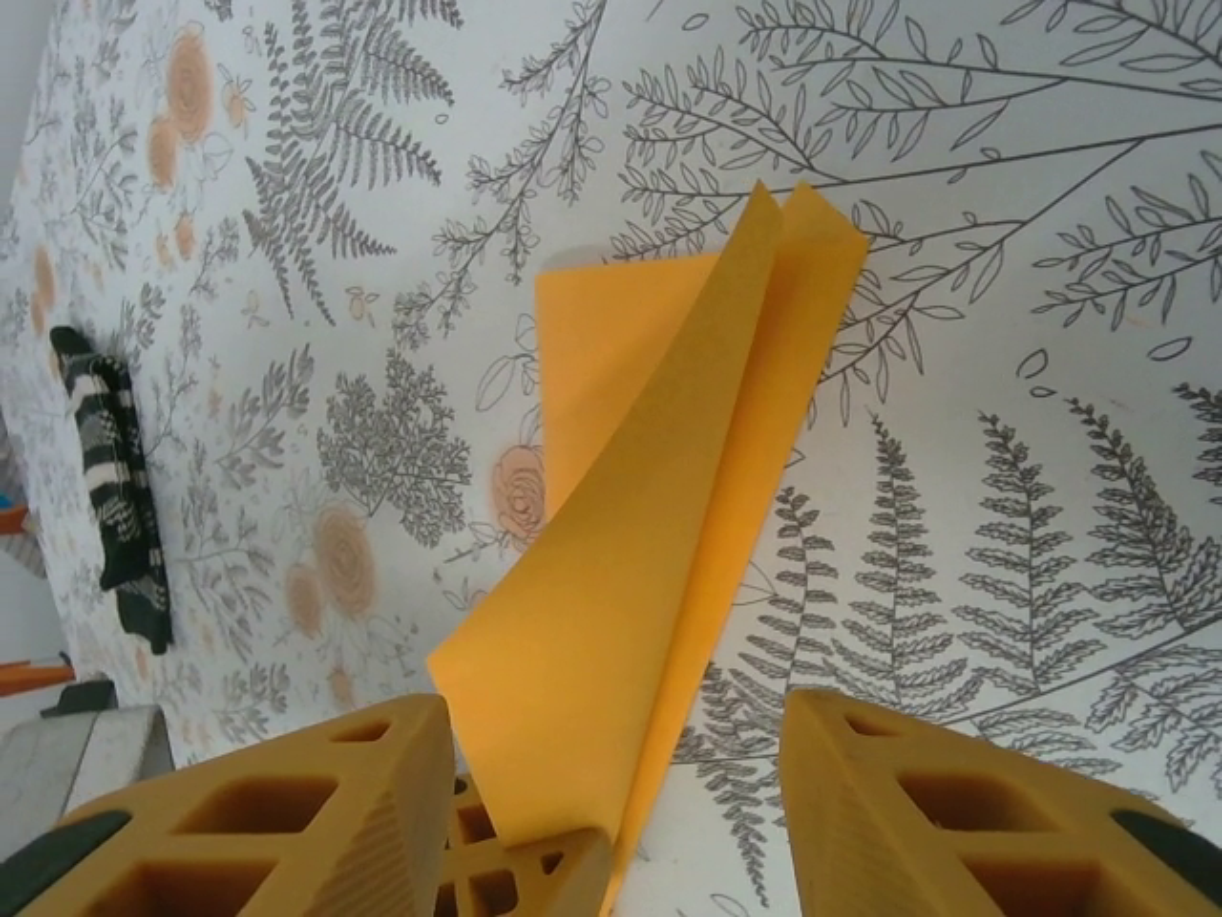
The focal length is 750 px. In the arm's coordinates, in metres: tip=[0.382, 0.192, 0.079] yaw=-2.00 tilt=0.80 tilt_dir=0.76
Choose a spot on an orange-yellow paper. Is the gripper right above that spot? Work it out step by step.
Orange-yellow paper: pixel (684, 362)
Spot straight below the gripper: (854, 592)
Gap right in the image ≈ -0.016 m
Gap up in the image ≈ 0.043 m
Image right, in the arm's axes = (cos(yaw), sin(yaw)) = (cos(-2.00), sin(-2.00)) = (-0.416, -0.909)
Image up, in the arm's axes = (-sin(yaw), cos(yaw)) = (0.909, -0.416)
Move = gap right × image right + gap up × image up = -0.016 × (-0.416, -0.909) + 0.043 × (0.909, -0.416) = (0.046, -0.003) m
New position = tip + move = (0.382, 0.192) + (0.046, -0.003) = (0.428, 0.189) m
Length of the move = √(0.046² + (-0.003)²) = 0.046 m
Lined up (within 0.02 m)? 0.046 ≥ 0.02, so no
